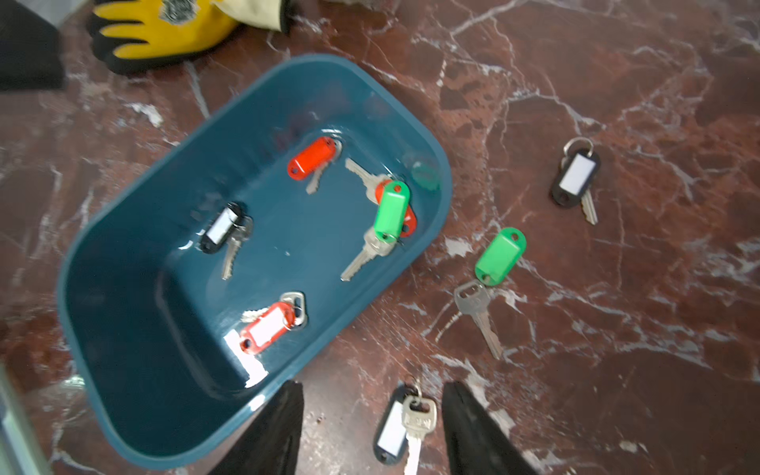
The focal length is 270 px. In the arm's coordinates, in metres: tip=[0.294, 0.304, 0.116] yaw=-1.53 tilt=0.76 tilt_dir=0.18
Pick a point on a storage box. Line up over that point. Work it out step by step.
Storage box: at (124, 313)
Spot straight below the gripper: (391, 356)
Gap right in the picture ≈ -0.192 m
Gap up in the picture ≈ 0.027 m
Picture right, in the arm's axes = (cos(yaw), sin(yaw)) = (cos(-1.53), sin(-1.53)) = (0.041, -0.999)
Picture up, in the arm's axes = (-sin(yaw), cos(yaw)) = (0.999, 0.041)
Move = gap right × picture right + gap up × picture up = -0.192 × (0.041, -0.999) + 0.027 × (0.999, 0.041) = (0.019, 0.193) m
New position = tip + move = (0.294, 0.304) + (0.019, 0.193) = (0.313, 0.497) m
Distance to move = √(0.019² + 0.193²) = 0.194 m
Lined up before moving (within 0.02 m)? 0.194 ≥ 0.02, so no
